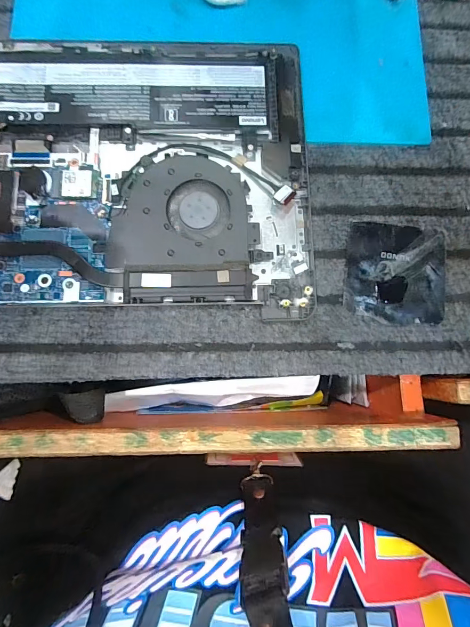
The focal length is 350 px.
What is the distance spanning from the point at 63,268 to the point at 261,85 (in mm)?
210

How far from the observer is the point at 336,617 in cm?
25.0

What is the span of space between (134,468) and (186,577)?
0.186 m

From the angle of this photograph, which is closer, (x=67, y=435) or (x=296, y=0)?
(x=67, y=435)

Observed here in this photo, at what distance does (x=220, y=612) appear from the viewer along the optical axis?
0.239 metres

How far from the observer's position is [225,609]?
0.792ft

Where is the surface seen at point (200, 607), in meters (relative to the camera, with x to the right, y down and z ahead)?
(-0.023, 0.187, 0.238)

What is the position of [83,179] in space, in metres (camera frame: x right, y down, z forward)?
(-0.114, -0.102, 0.255)

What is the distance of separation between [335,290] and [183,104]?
0.613ft

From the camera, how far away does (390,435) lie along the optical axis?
0.866 feet

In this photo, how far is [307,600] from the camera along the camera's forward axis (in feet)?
0.843

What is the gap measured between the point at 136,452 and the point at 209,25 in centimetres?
34.8

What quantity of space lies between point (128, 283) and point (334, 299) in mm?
153

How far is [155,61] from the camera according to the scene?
27.1 cm

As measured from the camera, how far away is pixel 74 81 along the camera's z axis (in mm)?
259

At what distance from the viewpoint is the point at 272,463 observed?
356 millimetres

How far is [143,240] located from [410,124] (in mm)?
240

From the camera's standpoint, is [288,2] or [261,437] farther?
[288,2]

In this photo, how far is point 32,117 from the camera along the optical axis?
0.255 m

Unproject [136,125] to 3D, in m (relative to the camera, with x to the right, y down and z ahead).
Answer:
(-0.076, -0.146, 0.260)

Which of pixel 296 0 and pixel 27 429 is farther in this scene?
pixel 296 0
